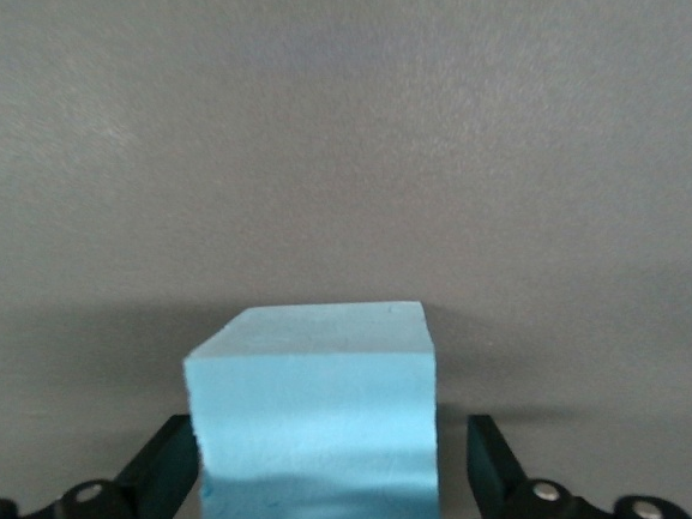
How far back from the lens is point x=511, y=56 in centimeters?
about 15.4 cm
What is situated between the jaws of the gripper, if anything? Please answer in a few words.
A light blue block
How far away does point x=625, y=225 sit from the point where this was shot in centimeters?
about 15.8 cm
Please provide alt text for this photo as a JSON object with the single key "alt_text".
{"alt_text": "A light blue block stands between two black gripper fingers against a plain grey surface."}
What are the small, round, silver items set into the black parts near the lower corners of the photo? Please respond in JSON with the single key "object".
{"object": "screw heads"}
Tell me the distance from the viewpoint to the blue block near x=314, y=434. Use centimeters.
about 11.3 cm
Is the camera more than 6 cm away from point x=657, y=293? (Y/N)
Y
